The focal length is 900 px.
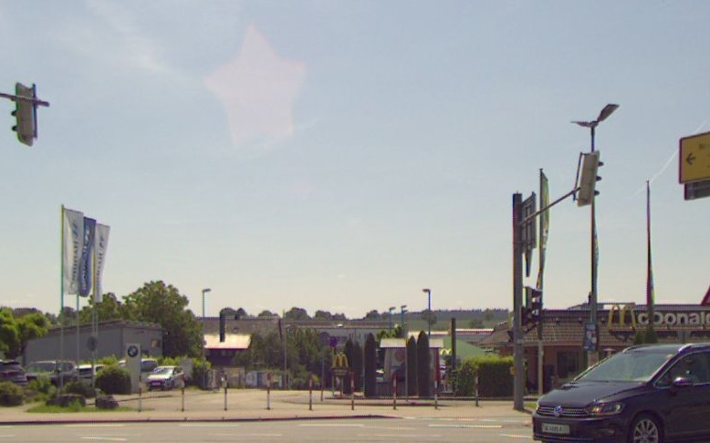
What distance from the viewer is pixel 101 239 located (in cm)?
4330

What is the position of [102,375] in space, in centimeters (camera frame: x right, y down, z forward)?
(-1231, 718, 4270)

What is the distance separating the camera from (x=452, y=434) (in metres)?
15.1

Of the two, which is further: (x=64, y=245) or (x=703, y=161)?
(x=64, y=245)

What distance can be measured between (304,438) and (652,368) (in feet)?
19.1

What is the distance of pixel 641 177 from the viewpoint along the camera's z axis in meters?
41.4

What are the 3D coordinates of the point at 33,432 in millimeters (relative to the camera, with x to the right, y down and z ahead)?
(-6142, 3859, 16526)

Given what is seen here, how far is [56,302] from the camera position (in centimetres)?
3793

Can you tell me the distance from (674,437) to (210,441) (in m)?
6.93

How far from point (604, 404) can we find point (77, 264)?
32298 millimetres

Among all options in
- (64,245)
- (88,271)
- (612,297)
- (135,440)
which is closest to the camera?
(135,440)

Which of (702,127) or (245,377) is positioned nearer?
(702,127)

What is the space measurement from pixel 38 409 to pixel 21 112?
11408mm

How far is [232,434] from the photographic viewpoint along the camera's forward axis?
15.5 metres

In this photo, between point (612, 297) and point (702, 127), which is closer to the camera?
point (702, 127)

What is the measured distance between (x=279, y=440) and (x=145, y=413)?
10.8 meters

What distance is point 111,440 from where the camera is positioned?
14.3 metres

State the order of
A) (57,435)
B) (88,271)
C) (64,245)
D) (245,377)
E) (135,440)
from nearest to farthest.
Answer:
(135,440) → (57,435) → (64,245) → (88,271) → (245,377)

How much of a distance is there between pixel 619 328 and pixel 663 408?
3607 cm

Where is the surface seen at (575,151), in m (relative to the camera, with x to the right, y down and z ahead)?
(5.63, -1.67, 23.79)

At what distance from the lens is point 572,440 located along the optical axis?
13.6m

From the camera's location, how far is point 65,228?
1532 inches

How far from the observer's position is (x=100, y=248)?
142 ft
